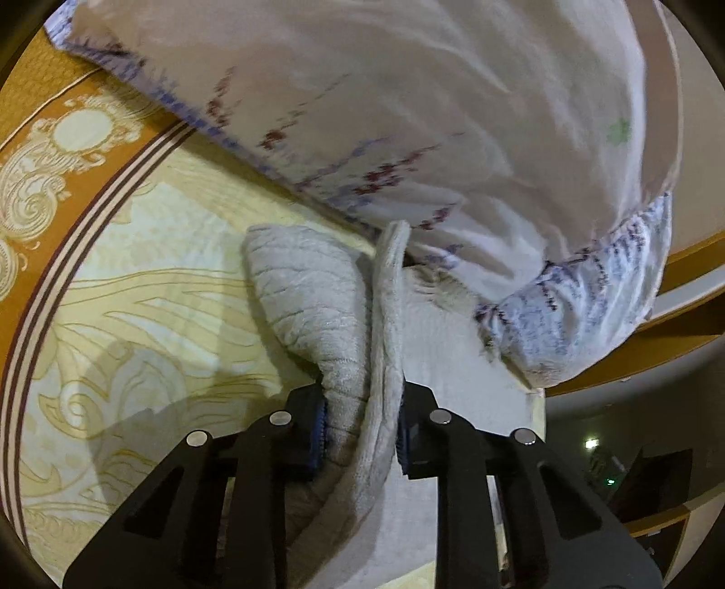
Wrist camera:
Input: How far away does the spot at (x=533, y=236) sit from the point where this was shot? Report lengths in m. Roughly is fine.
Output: 0.21 m
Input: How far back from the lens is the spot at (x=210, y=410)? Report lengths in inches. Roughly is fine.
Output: 4 in
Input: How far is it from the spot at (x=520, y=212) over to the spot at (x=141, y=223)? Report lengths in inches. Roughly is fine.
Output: 9 in
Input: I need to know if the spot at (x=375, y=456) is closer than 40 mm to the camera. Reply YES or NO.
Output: NO
